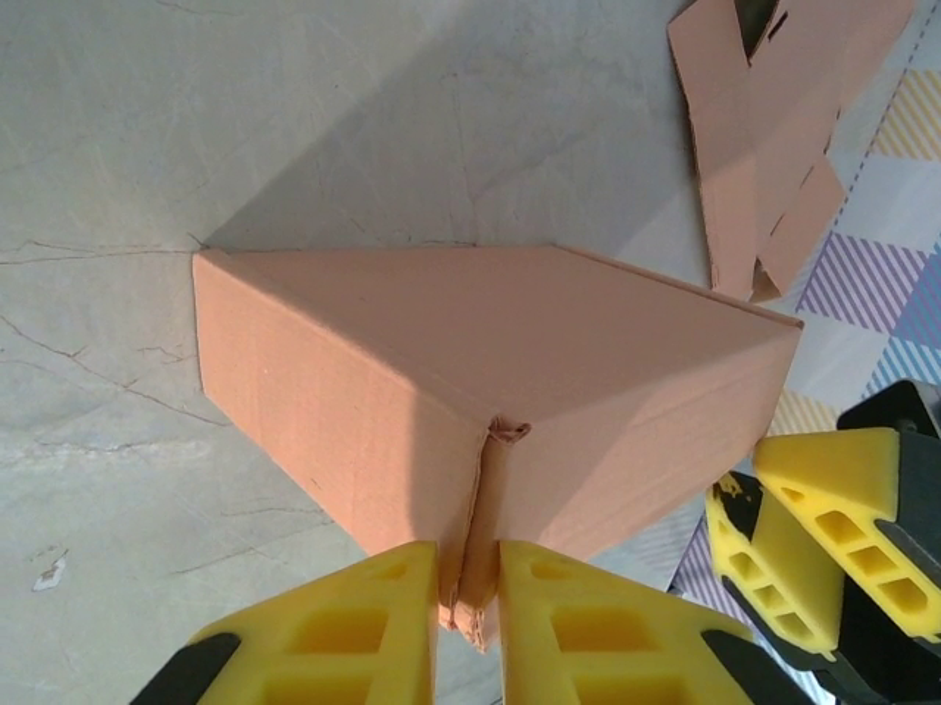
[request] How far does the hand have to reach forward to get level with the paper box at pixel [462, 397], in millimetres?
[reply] 13 millimetres ahead.
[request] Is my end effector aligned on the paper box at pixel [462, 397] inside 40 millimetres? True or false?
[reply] True.
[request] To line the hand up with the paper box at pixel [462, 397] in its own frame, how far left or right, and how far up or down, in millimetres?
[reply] Move 1 millimetre left and 25 millimetres up.
